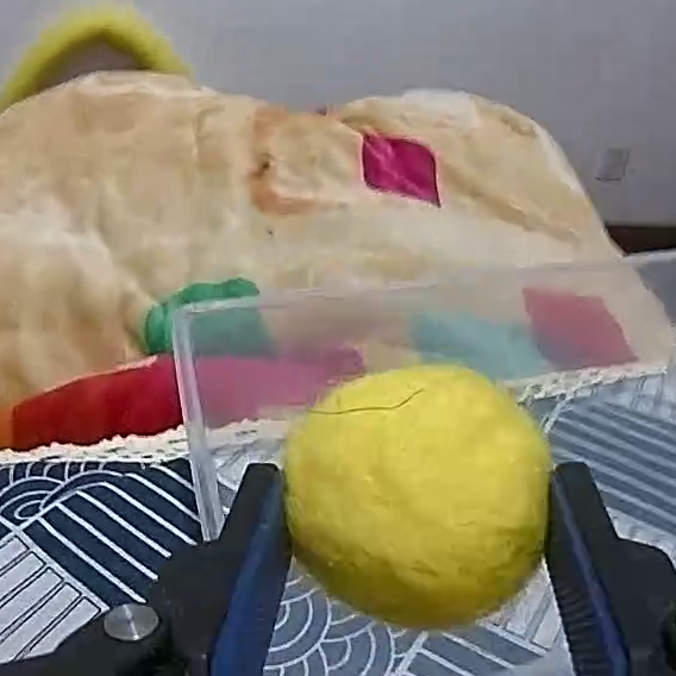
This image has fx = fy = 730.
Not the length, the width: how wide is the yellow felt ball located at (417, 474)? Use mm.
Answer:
The yellow felt ball located at (417, 474): about 39 mm.
